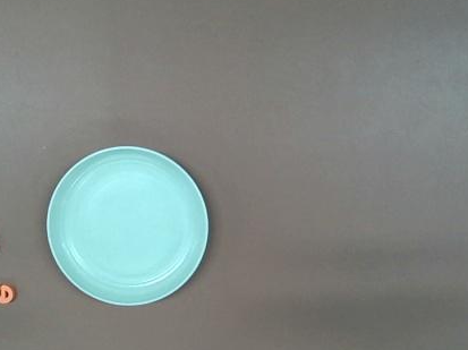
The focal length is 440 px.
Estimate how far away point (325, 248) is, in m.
0.56
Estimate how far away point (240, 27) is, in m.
0.53
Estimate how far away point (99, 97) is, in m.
0.54
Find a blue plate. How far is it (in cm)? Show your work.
Position in the image: (127, 212)
Edge pixels: (48, 226), (207, 226)
Size in the image = 207 − 48 = 159 px
Actual size ≈ 19.7 cm
Depth = focal length × actual size / size in the image = 440 × 19.7 / 159 = 54.5 cm
